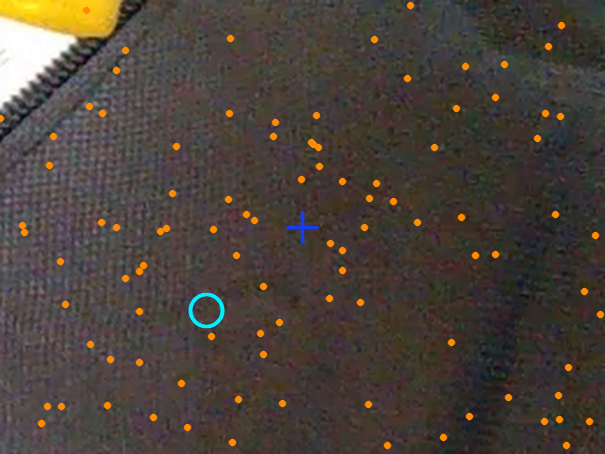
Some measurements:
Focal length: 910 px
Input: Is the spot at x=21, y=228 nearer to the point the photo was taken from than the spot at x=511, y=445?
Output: No.
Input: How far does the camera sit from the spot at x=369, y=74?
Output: 12.5 centimeters or so.
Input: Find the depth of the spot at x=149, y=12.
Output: Estimated at 13.4 centimeters.
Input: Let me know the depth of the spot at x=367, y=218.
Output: 12.1 centimeters, roughly.
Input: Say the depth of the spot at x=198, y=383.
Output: Approximately 12.3 centimeters.
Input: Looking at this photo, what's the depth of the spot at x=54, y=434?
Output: That's 12.3 centimeters.
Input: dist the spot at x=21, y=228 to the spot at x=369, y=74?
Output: About 5.2 centimeters apart.
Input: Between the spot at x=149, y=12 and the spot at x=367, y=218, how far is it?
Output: Around 4.3 centimeters, point to point.
